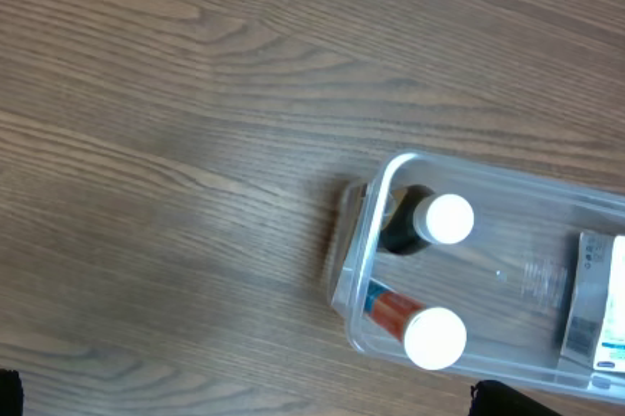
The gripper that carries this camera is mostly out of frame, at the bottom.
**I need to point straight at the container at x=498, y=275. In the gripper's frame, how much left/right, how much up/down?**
It's 21.8 centimeters right and 13.6 centimeters down.

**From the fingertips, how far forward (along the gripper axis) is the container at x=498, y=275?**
27.0 centimeters in the pointing direction.

